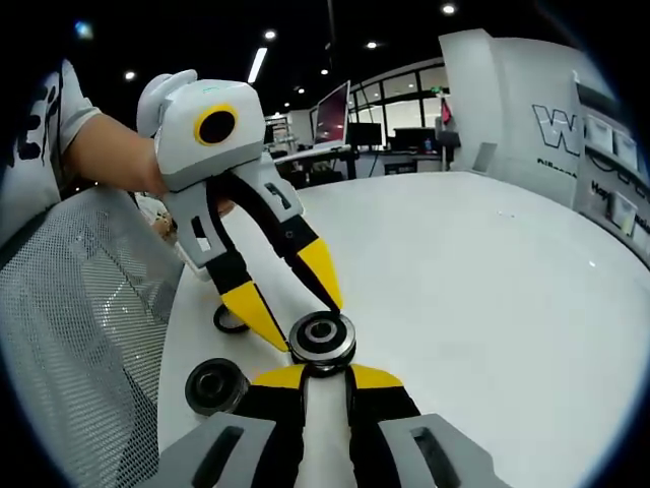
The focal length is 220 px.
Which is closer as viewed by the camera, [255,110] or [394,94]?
[255,110]

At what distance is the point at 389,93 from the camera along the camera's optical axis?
2.865m

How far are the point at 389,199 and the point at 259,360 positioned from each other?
0.401 m

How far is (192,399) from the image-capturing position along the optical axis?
0.283 feet

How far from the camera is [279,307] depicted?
0.180 metres

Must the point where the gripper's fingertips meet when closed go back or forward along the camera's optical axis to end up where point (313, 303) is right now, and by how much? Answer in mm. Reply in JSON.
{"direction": "forward", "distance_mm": 56}

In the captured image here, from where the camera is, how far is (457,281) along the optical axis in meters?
0.182

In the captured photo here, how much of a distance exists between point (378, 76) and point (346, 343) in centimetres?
442.6

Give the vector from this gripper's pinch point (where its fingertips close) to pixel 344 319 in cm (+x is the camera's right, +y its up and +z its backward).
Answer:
(0.7, 2.2, -1.0)

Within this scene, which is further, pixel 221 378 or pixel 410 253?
pixel 410 253

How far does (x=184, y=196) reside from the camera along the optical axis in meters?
0.116

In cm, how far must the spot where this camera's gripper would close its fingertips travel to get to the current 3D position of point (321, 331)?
1.8

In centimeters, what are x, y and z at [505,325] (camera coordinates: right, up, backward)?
(14.5, -5.5, -12.4)

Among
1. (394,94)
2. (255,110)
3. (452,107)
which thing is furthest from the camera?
(394,94)

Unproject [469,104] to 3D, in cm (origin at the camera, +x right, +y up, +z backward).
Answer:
(146.9, 159.2, -141.0)

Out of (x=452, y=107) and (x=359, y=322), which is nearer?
(x=359, y=322)

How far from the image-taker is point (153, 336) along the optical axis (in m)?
0.152

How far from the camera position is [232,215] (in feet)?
1.536

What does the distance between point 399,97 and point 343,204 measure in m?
3.704

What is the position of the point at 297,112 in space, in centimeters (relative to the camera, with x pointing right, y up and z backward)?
(-68.4, 330.8, -402.0)

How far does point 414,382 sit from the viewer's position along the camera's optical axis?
0.349ft

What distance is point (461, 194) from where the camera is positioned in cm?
46.5

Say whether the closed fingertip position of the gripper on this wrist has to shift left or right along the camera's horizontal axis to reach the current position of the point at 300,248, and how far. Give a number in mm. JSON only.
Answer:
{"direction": "left", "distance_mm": 21}

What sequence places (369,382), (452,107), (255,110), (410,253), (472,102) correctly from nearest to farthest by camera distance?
(369,382) → (255,110) → (410,253) → (472,102) → (452,107)

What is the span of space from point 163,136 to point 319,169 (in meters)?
2.606

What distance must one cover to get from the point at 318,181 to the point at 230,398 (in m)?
2.528

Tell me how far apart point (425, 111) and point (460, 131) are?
3.986 ft
